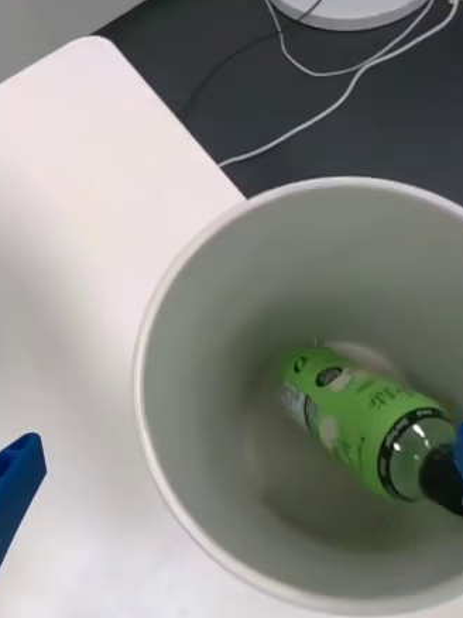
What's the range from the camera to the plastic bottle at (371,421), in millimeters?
It's 306 millimeters away.

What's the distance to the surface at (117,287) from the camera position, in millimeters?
Close to 558 millimeters.

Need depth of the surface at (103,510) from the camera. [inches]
I'd say 19.1 inches.

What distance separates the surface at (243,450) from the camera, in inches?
18.1 inches from the camera.

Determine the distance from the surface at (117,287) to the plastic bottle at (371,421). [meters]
About 0.327 meters, straight-line.

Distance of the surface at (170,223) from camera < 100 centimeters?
Yes.

